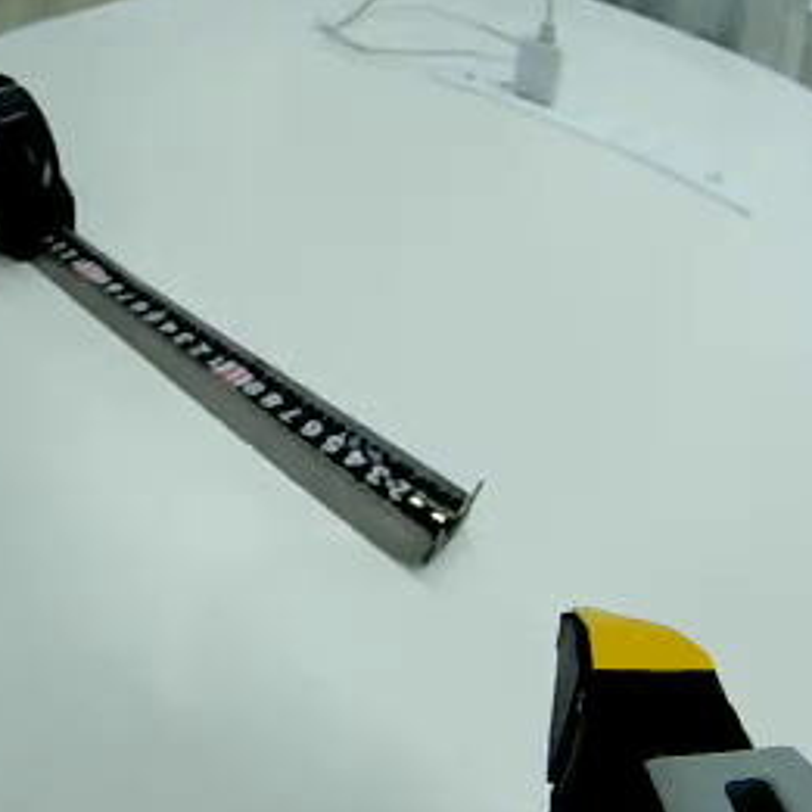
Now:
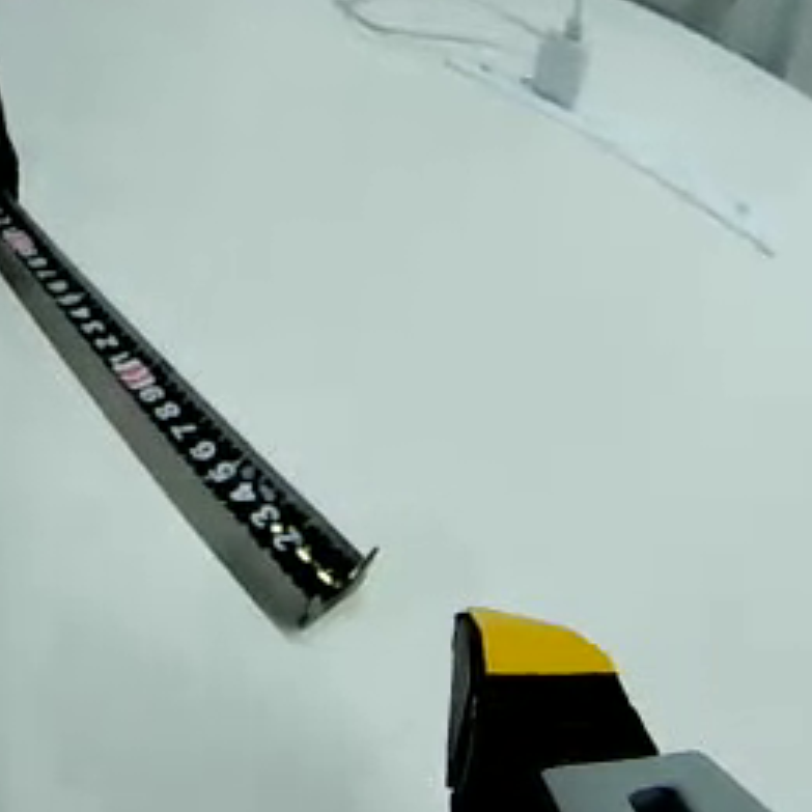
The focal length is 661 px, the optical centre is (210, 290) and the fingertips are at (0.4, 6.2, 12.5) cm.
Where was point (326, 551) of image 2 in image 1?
[435, 495]
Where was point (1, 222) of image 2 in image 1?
[68, 255]
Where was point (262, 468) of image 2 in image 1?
[367, 435]
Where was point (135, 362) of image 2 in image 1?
[231, 363]
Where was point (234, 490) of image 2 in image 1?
[346, 457]
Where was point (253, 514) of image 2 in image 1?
[367, 475]
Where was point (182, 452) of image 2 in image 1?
[295, 433]
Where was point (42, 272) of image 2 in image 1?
[120, 296]
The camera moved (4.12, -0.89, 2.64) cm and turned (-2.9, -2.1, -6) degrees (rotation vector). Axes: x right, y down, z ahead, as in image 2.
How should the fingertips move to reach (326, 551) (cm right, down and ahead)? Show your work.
Match in image 1: (435, 495)
Lens distortion: too large to triangulate
Estimated depth ≈ 17.2 cm
Right of the camera ≈ 3.2 cm
Down from the camera ≈ 7.3 cm
Offset = (right, down, depth) − fingertips = (3.2, 7.3, 17.2) − (0.4, 6.2, 12.5) = (2.8, 1.1, 4.7) cm
Between the fingers? no
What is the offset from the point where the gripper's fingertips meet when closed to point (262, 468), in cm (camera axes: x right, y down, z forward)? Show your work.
Match in image 1: (367, 435)
Lens distortion: small
Without the rotation = (367, 435) rotated by (2.9, 2.1, 6) degrees = (377, 418)
Shift in x = 377 − 262 = 115 px
Pixels from centre = 377 − 210 = 167 px
Depth = (focal length × move right − pixels from centre × move ahead) / shift = (661 × 4.12 − 167 × 2.64) / 115 = (2723.32 − 440.88) / 115 = 2282.44 / 115 = 19.8 cm
Right of the camera ≈ 1.6 cm
Down from the camera ≈ 5.5 cm
Offset = (right, down, depth) − fingertips = (1.6, 5.5, 19.8) − (0.4, 6.2, 12.5) = (1.2, -0.7, 7.3) cm
Between the fingers? no
